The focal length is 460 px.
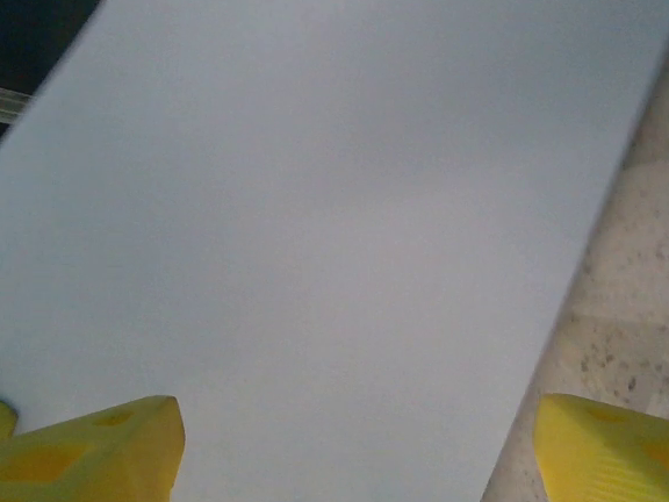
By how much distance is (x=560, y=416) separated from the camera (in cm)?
8.1

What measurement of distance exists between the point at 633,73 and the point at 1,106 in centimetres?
82.4

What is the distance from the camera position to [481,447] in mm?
195

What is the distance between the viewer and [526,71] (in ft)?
0.614

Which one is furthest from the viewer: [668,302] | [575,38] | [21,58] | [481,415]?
[21,58]

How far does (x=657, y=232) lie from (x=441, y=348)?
9.3 centimetres

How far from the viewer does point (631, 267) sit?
0.520 ft

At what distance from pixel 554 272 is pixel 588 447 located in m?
0.117

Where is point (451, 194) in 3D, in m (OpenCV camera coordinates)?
(0.052, -0.025, 0.199)

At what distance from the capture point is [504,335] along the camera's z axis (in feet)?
0.622

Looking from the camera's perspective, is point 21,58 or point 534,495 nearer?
point 534,495

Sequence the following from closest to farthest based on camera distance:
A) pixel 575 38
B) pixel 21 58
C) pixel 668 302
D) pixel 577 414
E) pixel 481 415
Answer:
pixel 577 414
pixel 668 302
pixel 575 38
pixel 481 415
pixel 21 58

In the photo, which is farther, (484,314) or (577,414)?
(484,314)

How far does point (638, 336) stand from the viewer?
15.6 centimetres

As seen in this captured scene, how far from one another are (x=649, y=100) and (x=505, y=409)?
0.429ft

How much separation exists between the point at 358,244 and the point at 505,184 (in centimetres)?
7.0

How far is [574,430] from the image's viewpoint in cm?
7.6

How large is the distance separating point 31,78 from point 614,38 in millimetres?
757

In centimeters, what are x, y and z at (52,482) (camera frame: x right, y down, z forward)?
(-3.8, 3.1, 6.2)

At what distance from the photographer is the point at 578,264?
171 mm

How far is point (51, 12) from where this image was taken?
0.528 meters

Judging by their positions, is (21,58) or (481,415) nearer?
(481,415)

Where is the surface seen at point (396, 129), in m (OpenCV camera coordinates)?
(0.028, -0.055, 0.206)
